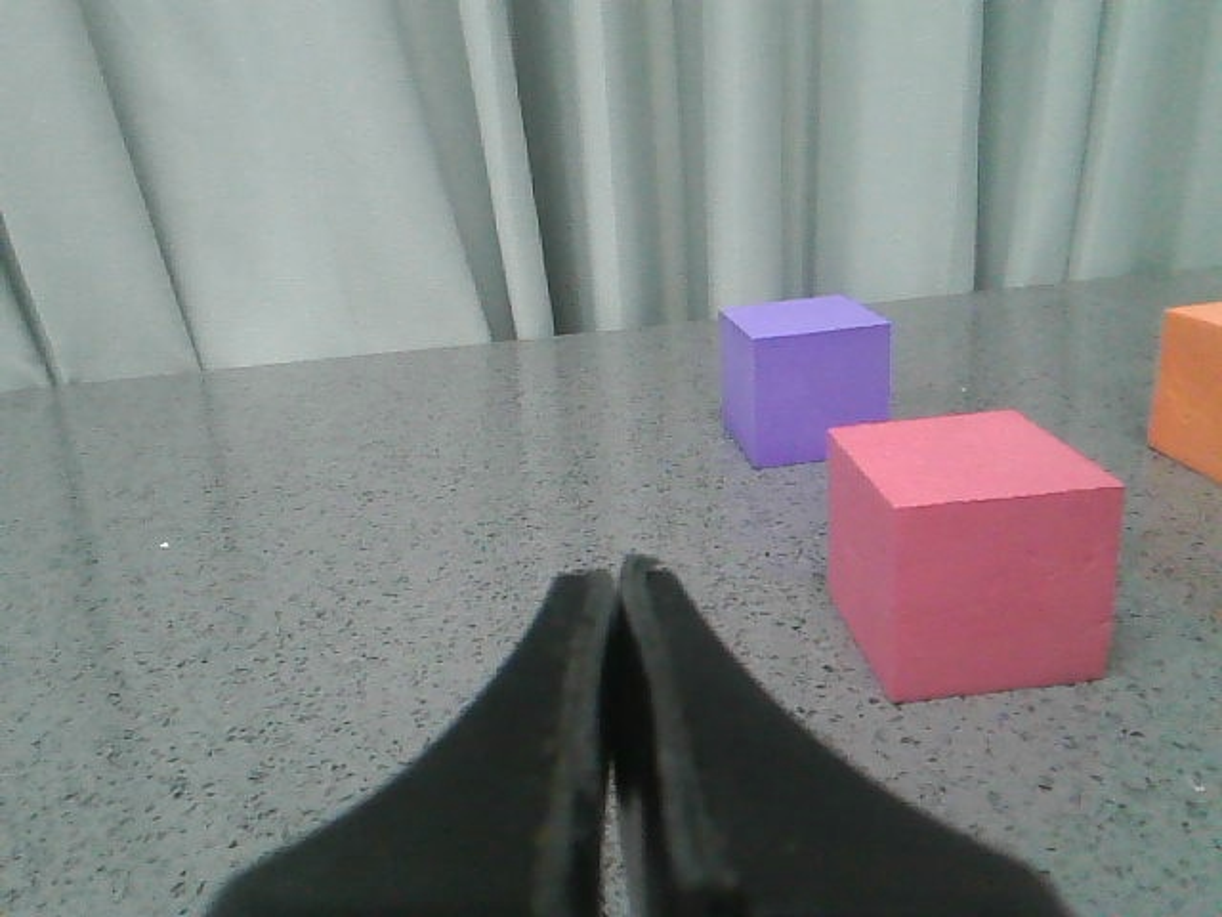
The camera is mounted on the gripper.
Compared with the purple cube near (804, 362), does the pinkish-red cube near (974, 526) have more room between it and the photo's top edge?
Yes.

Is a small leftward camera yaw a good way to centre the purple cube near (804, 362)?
No.

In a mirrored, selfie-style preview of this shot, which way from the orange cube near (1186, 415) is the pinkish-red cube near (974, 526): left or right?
Right.

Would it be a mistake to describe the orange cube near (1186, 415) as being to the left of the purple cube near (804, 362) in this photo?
Yes.

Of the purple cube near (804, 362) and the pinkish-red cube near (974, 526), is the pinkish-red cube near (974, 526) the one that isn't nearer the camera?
No.

